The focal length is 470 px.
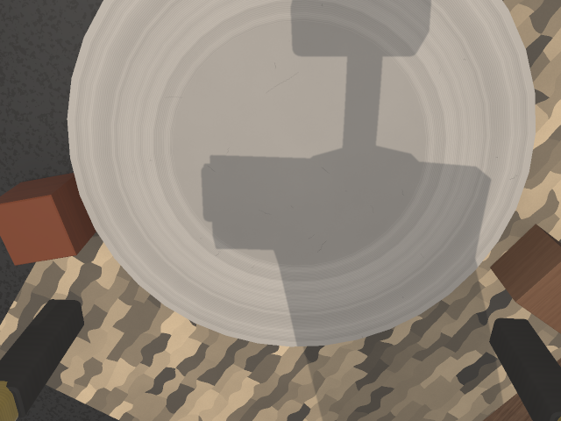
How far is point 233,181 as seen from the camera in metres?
0.29

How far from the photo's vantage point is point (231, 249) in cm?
30.7

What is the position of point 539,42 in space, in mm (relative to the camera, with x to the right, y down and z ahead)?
(141, -91, 255)

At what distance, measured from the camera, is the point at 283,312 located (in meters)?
0.32

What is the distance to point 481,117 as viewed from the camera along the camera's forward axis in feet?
0.85

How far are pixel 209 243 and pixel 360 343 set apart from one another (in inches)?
5.29

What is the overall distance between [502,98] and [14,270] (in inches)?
12.86

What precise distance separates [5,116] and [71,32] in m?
0.07

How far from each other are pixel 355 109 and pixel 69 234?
17.8 centimetres

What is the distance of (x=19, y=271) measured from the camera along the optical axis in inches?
12.74

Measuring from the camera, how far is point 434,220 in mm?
290

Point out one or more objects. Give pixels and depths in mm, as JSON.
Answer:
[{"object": "plate", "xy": [301, 155], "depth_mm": 280}, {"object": "cube", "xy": [44, 220], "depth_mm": 262}]

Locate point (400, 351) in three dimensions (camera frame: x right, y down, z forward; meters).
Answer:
(0.088, 0.103, 0.344)

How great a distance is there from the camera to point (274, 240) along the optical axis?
304 mm

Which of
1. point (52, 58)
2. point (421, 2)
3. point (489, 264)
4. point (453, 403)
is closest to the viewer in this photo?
point (421, 2)

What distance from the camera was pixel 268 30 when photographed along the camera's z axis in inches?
9.90

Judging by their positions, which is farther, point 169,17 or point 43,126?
point 43,126

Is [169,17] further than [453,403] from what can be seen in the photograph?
No
